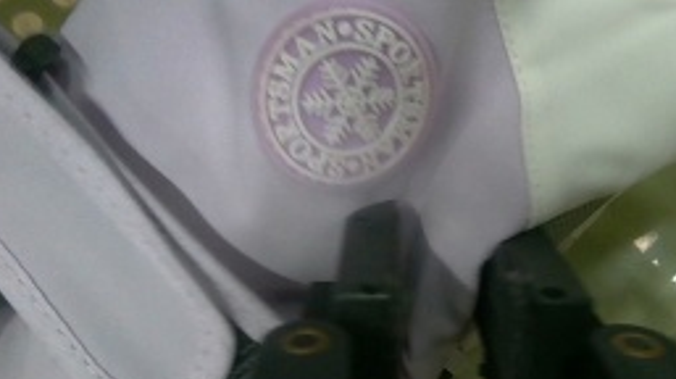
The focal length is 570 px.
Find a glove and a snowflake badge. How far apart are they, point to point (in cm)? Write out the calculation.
Glove: pixel (464, 64), depth ≈ 8.5 cm
Snowflake badge: pixel (345, 67), depth ≈ 8.3 cm
Gap across the image ≈ 1.8 cm
Depth gap = 8.5 - 8.3 = 0.2 cm
Straight-line distance = √(gap across the image² + depth gap²) = √(1.8² + 0.2²) = 1.8 cm
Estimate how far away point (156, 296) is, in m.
0.078
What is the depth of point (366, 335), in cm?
7.5
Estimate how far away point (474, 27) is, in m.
0.084
